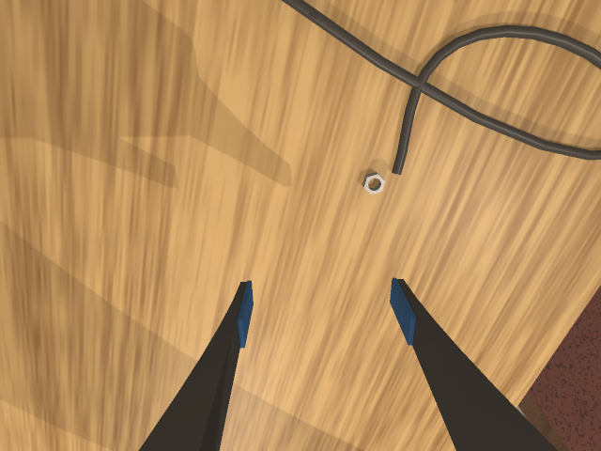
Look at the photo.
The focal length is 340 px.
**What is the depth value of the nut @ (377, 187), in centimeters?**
The depth is 23.8 cm.

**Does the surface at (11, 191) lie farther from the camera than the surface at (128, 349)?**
No

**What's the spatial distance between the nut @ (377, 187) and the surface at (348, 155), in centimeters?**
It's about 3.0 cm.

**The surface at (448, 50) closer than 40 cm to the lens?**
Yes

